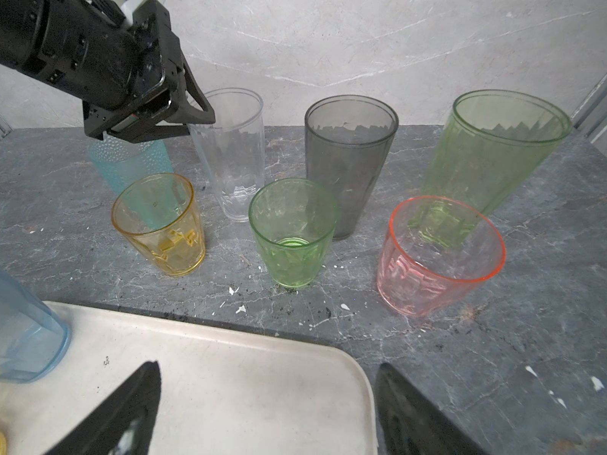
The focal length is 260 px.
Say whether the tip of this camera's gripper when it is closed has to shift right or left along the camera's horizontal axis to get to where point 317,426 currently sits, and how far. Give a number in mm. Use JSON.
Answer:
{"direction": "right", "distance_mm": 25}

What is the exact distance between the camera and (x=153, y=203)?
27.7 centimetres

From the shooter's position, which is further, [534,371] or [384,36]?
[384,36]

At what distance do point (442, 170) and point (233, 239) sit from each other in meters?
0.24

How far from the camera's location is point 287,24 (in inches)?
15.80

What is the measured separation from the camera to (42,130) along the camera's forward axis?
1.593 ft

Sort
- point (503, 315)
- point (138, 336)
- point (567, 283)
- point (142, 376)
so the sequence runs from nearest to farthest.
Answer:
point (142, 376) < point (138, 336) < point (503, 315) < point (567, 283)

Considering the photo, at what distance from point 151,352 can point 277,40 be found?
1.501 ft

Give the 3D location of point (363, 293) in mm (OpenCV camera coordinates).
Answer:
(62, 68, 291)

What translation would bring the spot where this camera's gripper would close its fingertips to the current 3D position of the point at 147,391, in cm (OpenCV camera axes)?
(-3.5, -0.1, -1.7)

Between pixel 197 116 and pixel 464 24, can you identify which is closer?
pixel 197 116

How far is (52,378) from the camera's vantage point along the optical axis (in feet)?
0.70

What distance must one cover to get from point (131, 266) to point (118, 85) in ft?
0.69

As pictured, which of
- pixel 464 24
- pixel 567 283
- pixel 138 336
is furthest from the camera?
pixel 464 24

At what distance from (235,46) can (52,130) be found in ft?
1.47

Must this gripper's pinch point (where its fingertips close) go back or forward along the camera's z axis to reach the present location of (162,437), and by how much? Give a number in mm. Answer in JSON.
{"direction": "forward", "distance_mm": 105}

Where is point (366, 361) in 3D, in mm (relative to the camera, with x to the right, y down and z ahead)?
(56, 118, 250)

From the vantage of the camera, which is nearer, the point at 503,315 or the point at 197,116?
the point at 197,116

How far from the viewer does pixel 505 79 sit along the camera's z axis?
0.47 m

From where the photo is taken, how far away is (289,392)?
22.6 centimetres

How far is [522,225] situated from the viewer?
0.36 m

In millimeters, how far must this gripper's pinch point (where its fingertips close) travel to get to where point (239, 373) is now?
165

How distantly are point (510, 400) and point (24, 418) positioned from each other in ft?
1.40

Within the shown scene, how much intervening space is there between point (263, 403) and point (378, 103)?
0.922 feet

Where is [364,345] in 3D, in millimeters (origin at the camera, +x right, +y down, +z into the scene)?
(56, 107, 258)

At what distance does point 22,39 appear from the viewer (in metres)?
0.12

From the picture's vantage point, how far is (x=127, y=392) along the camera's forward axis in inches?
2.68
